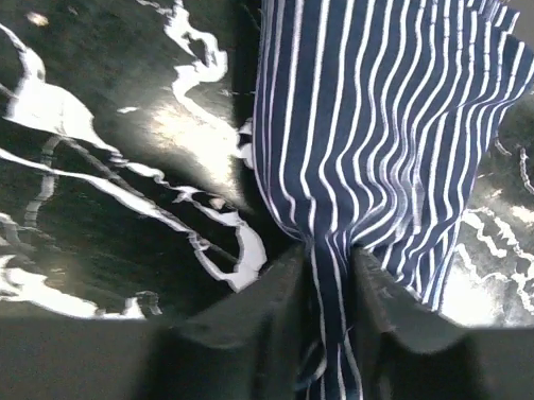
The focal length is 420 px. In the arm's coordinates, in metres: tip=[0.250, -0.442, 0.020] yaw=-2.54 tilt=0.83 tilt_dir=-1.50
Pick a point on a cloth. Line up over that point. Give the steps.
Cloth: at (394, 66)
Where the gripper would land: (316, 248)
Error right in the picture ≈ 0.019 m
Error up in the picture ≈ 0.065 m
Picture right, in the arm's axes = (cos(yaw), sin(yaw)) = (cos(-2.54), sin(-2.54)) = (-0.824, -0.566)
Picture up, in the arm's axes = (-sin(yaw), cos(yaw)) = (0.566, -0.824)
Move = error right × picture right + error up × picture up = 0.019 × (-0.824, -0.566) + 0.065 × (0.566, -0.824) = (0.021, -0.064) m
New position = tip + move = (0.250, -0.442) + (0.021, -0.064) = (0.271, -0.506) m
Length of the move = √(0.021² + (-0.064)²) = 0.067 m
Lined up before moving (within 0.02 m)? 0.067 ≥ 0.02, so no
